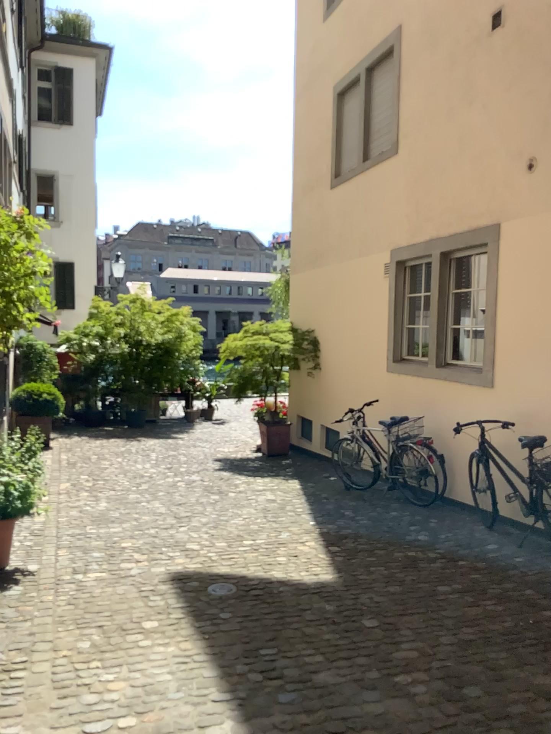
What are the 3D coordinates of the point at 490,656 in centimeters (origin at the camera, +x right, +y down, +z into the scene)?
(106, 145, 302)

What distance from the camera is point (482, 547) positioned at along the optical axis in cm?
498

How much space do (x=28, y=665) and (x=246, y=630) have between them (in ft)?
3.56

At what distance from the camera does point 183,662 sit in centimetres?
292

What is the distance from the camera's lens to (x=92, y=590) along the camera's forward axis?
153 inches

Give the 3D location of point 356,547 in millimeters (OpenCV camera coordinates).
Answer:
(632, 1460, 4863)

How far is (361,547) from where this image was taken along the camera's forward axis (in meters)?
4.87

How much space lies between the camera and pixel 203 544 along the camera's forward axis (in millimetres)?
4832

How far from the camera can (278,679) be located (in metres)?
2.77

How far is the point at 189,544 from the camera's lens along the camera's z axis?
4.83 metres

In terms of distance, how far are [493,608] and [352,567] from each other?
1029mm

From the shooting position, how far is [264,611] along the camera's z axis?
3.55 m

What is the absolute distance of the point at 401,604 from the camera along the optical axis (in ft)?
12.1

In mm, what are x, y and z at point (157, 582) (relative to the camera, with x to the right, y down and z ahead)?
(-783, 1432, 4016)
